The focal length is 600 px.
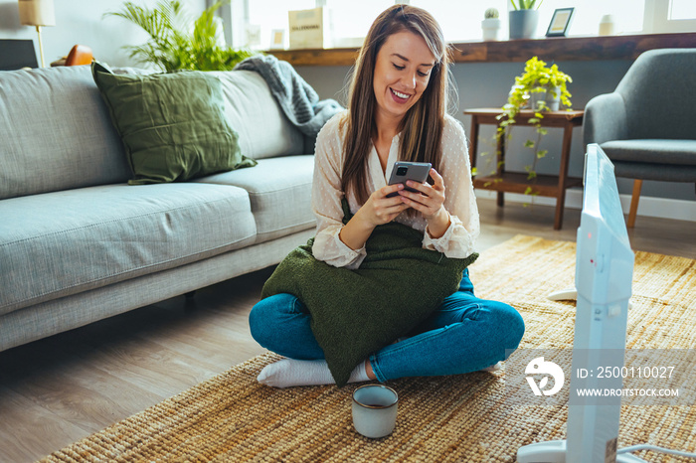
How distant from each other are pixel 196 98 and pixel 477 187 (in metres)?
1.73

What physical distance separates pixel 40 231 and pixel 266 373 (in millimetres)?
630

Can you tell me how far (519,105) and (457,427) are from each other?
7.29ft

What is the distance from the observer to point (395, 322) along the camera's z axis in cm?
133

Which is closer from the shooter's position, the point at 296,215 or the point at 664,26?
the point at 296,215

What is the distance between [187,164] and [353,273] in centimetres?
98

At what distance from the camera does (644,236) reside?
111 inches

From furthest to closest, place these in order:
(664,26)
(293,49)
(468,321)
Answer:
(293,49), (664,26), (468,321)

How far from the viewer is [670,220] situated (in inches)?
124

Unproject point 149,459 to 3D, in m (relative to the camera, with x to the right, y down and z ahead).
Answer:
(-0.38, 0.44, 1.15)

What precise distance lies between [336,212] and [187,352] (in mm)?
605

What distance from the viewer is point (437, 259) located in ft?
4.51

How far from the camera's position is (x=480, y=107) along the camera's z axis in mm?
3797

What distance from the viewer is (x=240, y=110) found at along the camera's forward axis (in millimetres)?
2568

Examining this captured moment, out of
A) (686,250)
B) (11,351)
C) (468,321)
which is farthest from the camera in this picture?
(686,250)

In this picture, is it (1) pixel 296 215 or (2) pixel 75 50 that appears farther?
(2) pixel 75 50

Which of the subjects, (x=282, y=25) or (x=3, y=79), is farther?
(x=282, y=25)

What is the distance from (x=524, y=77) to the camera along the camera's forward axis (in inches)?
120

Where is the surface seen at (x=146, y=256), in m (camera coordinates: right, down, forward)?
(-0.55, 0.07, 1.62)

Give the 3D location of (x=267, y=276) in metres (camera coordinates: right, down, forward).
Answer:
(-0.32, 0.18, 2.38)

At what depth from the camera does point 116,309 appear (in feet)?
5.27

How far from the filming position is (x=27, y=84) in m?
1.95

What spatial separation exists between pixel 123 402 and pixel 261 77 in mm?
1818
